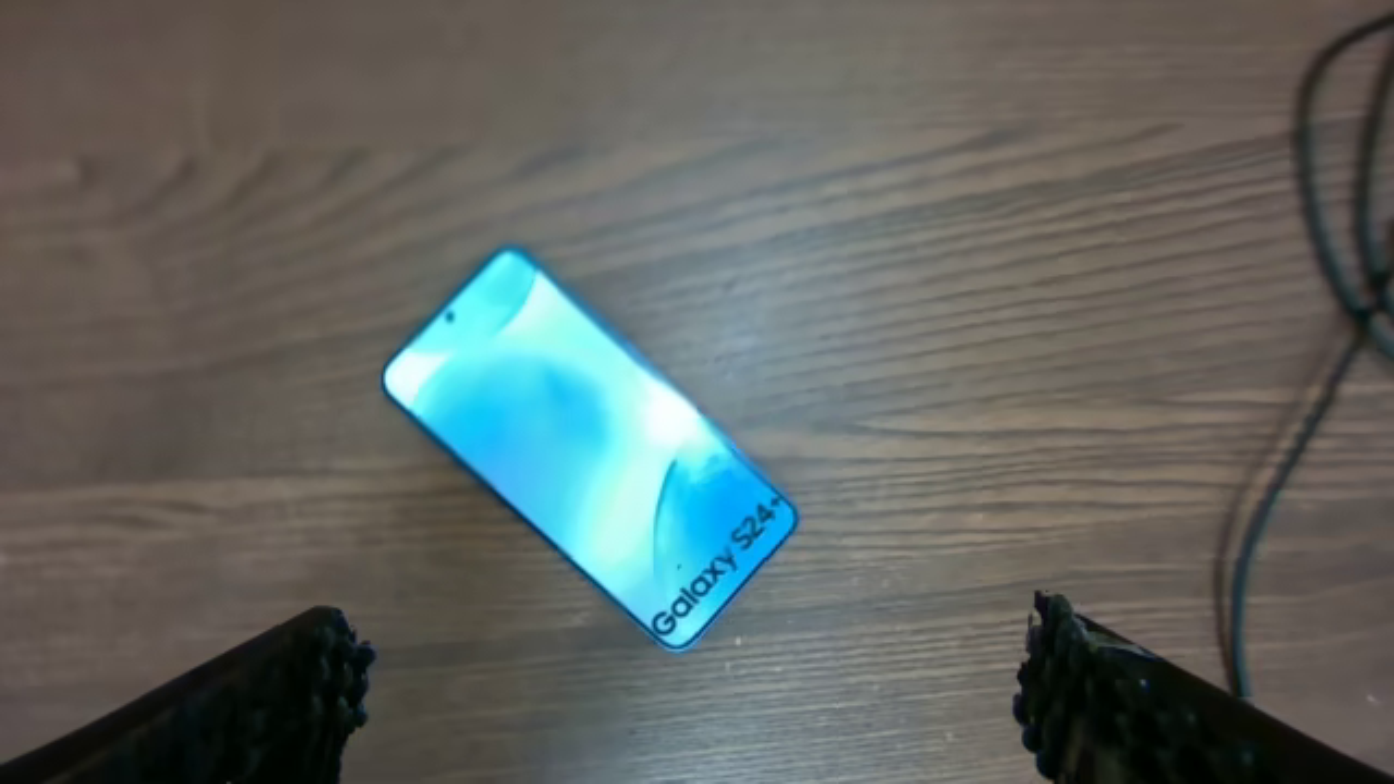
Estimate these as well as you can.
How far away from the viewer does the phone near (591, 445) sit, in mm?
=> 270
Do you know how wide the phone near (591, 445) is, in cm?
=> 7.4
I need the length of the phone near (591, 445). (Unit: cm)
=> 15.6
